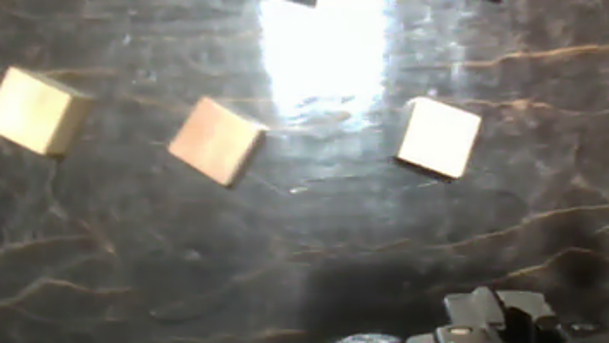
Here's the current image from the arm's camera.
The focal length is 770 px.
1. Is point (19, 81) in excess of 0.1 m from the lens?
yes
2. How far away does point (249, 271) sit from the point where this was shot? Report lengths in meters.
0.388 m
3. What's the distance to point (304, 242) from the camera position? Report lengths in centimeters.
38.6 cm
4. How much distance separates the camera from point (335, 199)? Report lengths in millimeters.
385 mm
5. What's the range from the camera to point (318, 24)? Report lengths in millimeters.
382 mm
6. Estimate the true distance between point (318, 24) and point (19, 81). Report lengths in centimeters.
14.0 cm
